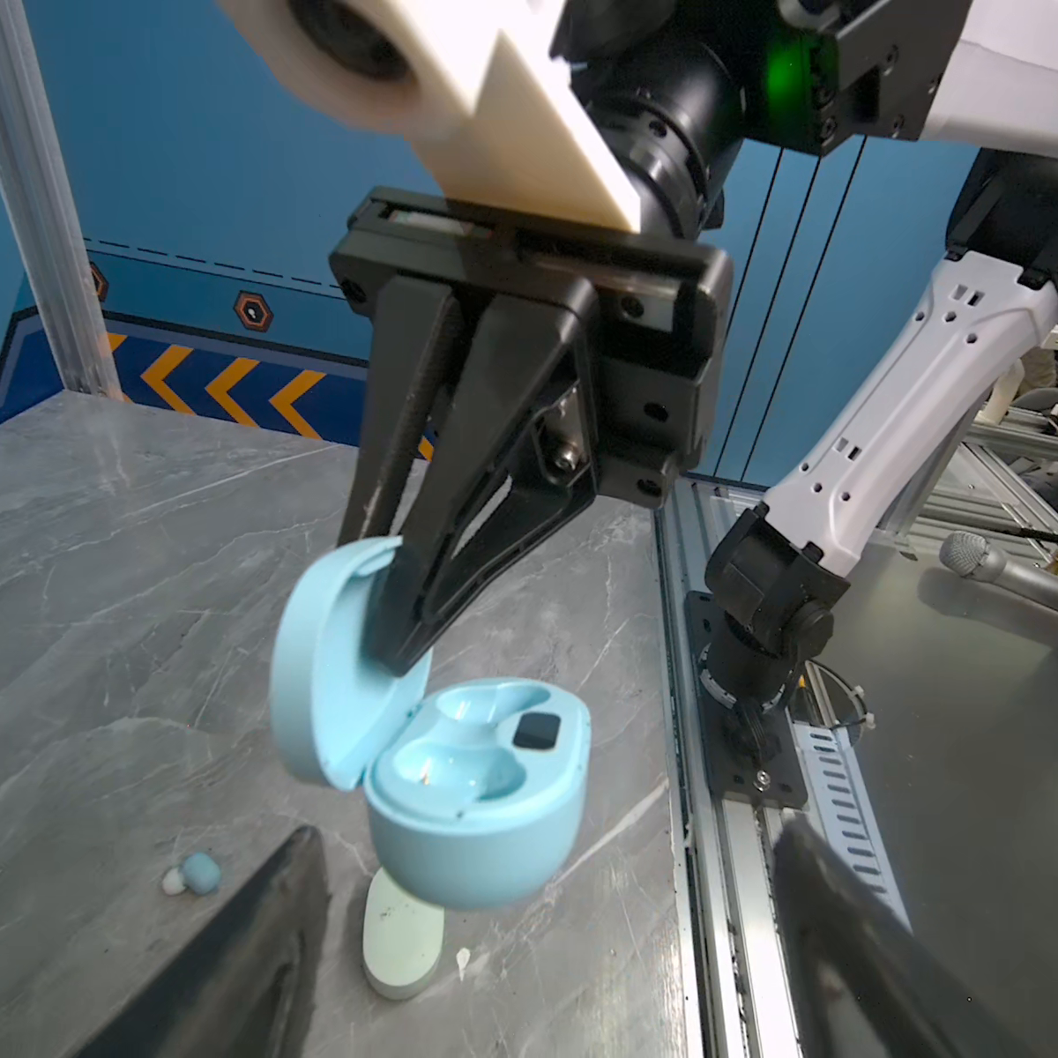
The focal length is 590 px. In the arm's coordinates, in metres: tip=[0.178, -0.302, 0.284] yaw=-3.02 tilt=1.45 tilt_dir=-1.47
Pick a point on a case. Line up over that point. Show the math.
Case: pixel (464, 762)
Where the gripper would land: (544, 870)
Error right in the picture ≈ -0.016 m
Error up in the picture ≈ 0.020 m
Picture right, in the arm's axes = (cos(yaw), sin(yaw)) = (cos(-3.02), sin(-3.02)) = (-0.993, -0.121)
Picture up, in the arm's axes = (-sin(yaw), cos(yaw)) = (0.121, -0.993)
Move = error right × picture right + error up × picture up = -0.016 × (-0.993, -0.121) + 0.020 × (0.121, -0.993) = (0.018, -0.018) m
Target = tip + move = (0.178, -0.302) + (0.018, -0.018) = (0.196, -0.320) m
Distance to move = √(0.018² + (-0.018)²) = 0.025 m
Lined up before the move (within 0.02 m)? 0.025 ≥ 0.02, so no
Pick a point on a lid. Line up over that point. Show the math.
Lid: pixel (340, 703)
Where the gripper would land: (544, 870)
Error right in the picture ≈ -0.039 m
Error up in the picture ≈ 0.025 m
Picture right, in the arm's axes = (cos(yaw), sin(yaw)) = (cos(-3.02), sin(-3.02)) = (-0.993, -0.121)
Picture up, in the arm's axes = (-sin(yaw), cos(yaw)) = (0.121, -0.993)
Move = error right × picture right + error up × picture up = -0.039 × (-0.993, -0.121) + 0.025 × (0.121, -0.993) = (0.042, -0.020) m
Target = tip + move = (0.178, -0.302) + (0.042, -0.020) = (0.220, -0.322) m
Distance to move = √(0.042² + (-0.020)²) = 0.047 m
Lined up before the move (within 0.02 m)? 0.047 ≥ 0.02, so no
